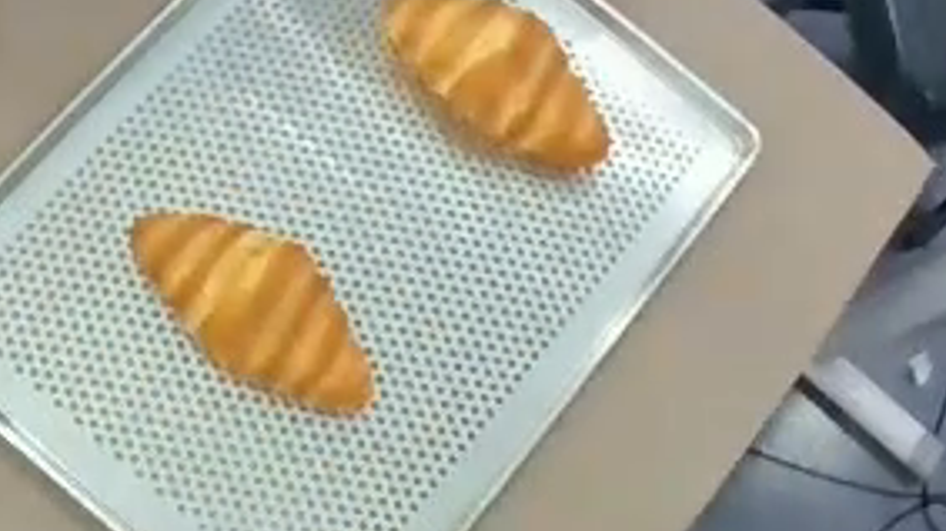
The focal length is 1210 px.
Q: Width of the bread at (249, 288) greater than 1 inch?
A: Yep
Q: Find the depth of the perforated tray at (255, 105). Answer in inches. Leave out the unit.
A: 25.7
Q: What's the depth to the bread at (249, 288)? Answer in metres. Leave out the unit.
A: 0.585
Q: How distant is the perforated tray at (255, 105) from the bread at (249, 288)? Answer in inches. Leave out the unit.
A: 5.0
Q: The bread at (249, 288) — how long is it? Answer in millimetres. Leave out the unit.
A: 126
